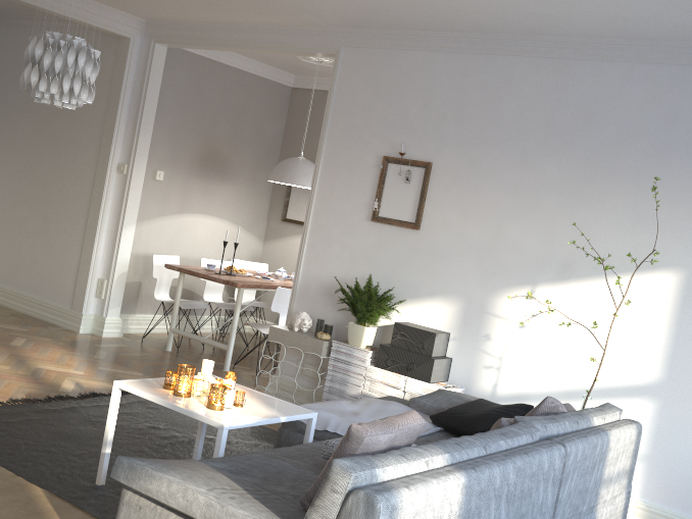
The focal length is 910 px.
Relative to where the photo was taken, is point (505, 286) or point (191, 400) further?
point (505, 286)

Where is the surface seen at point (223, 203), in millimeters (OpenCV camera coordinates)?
(-1242, -567, 9086)

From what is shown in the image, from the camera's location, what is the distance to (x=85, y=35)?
8114 mm

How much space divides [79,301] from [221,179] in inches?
76.4

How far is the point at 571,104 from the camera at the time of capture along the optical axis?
564 centimetres

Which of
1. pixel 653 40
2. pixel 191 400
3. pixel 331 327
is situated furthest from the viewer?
pixel 331 327

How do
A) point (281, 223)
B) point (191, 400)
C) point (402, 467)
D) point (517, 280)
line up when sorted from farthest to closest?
point (281, 223) → point (517, 280) → point (191, 400) → point (402, 467)

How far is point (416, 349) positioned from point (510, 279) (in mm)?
753

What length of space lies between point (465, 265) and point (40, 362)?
3.12m

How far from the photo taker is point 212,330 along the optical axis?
841 centimetres

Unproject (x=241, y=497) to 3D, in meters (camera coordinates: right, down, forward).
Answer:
(-0.35, 0.80, 3.04)

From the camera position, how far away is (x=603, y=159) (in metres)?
5.50

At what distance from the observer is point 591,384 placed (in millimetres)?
5469

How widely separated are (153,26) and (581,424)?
5205 millimetres

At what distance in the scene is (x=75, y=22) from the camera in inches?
321

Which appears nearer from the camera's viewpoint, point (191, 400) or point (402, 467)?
point (402, 467)

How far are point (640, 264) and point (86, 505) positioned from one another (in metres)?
3.15

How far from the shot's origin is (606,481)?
4389mm

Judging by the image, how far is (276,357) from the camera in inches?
307

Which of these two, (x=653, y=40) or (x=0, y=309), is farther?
(x=0, y=309)

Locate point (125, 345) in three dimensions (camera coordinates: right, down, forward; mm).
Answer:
(-1897, 735, 7725)

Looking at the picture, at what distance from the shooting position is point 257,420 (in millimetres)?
4012

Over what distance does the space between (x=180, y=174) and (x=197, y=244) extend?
76 cm
